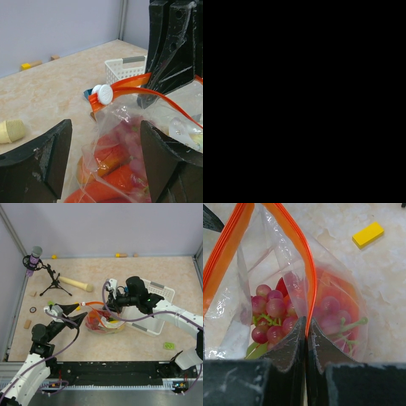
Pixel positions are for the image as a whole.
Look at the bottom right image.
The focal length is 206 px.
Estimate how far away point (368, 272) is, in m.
0.344
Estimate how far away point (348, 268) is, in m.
0.351
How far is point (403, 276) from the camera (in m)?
0.334
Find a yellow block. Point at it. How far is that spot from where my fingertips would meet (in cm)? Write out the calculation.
Where the fingertips would meet: at (307, 321), depth ≈ 14.9 cm
Yellow block: at (367, 234), depth ≈ 35.2 cm
Forward = object depth − fingertip depth = 35.2 − 14.9 = 20.3 cm
Right of the fingertips ≈ 9.9 cm
Down from the fingertips ≈ -12.2 cm
Straight-line distance = √(forward² + right² + down²) = √(20.3² + 9.9² + (-12.2)²) = 25.7 cm
